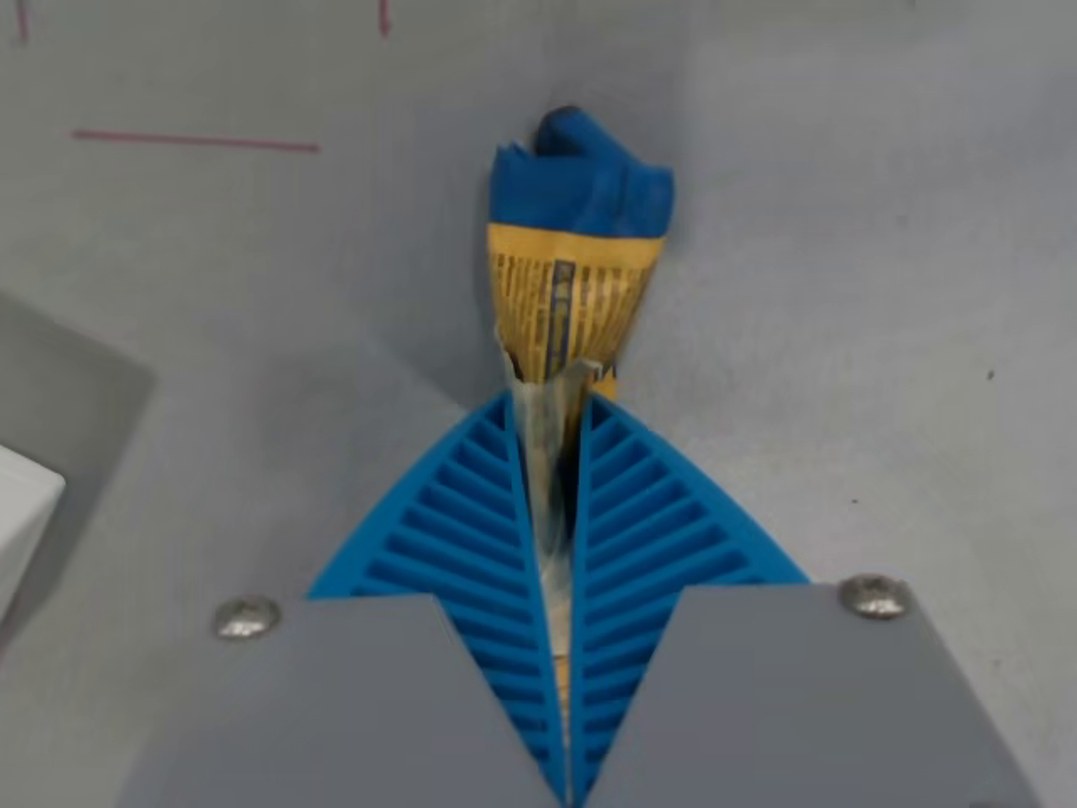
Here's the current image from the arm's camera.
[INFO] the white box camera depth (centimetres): 21.1
